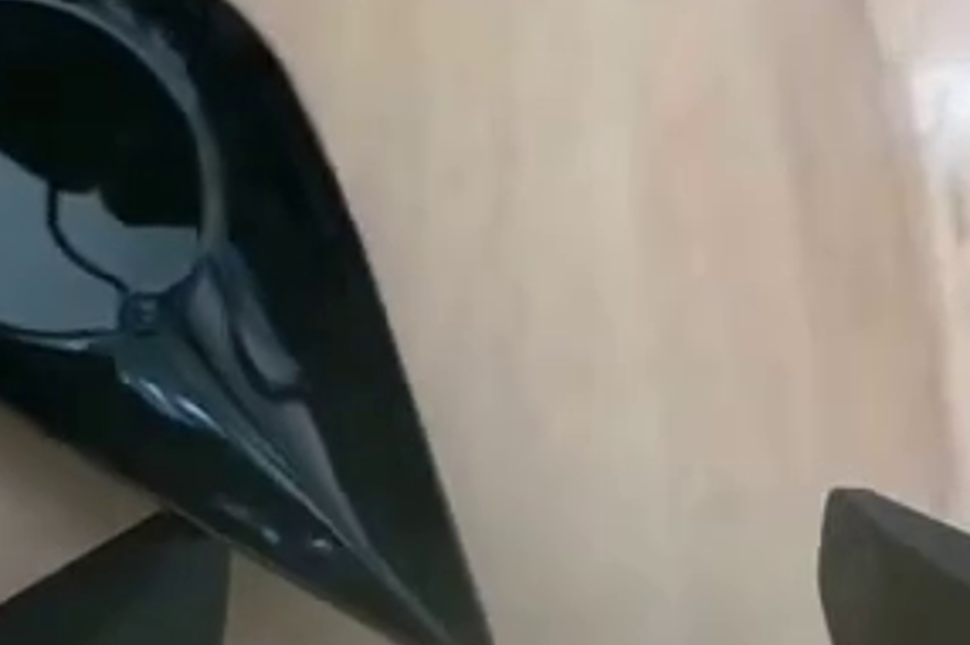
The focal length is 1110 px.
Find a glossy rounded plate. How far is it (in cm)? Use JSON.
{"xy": [52, 174], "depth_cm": 10.0}
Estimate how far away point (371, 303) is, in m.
0.103
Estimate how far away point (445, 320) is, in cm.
13.1
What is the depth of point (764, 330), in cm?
14.6
